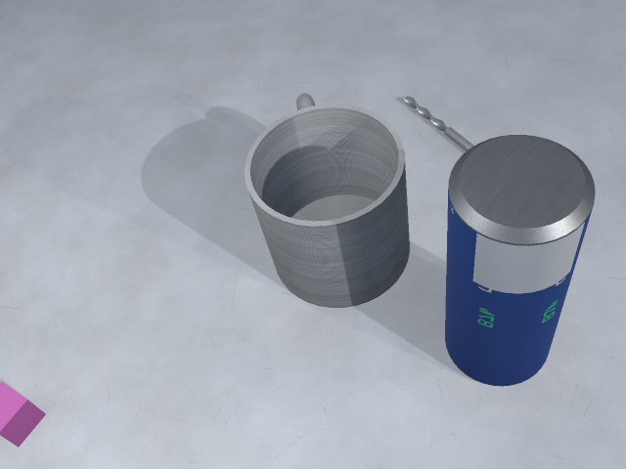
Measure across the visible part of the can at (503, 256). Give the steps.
True size ≈ 5.0 cm
Edge pixels: (447, 240), (570, 277)
Size in pixels = √((570 − 447)² + (277 − 240)²) = 128 px
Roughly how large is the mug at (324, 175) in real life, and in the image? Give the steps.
True size ≈ 11.2 cm
Edge pixels: (321, 104), (332, 306)
Size in pixels = √((332 − 321)² + (306 − 104)²) = 202 px
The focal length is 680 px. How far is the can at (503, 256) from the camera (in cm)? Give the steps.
Distance = focal length × true size ÷ size in pixels = 680 × 5.0 ÷ 128 = 26.6 cm
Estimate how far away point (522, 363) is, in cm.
32.2
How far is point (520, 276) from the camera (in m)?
0.26
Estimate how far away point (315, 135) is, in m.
0.39
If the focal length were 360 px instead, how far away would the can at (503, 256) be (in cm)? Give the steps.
Distance = focal length × true size ÷ size in pixels = 360 × 5.0 ÷ 128 = 14.1 cm
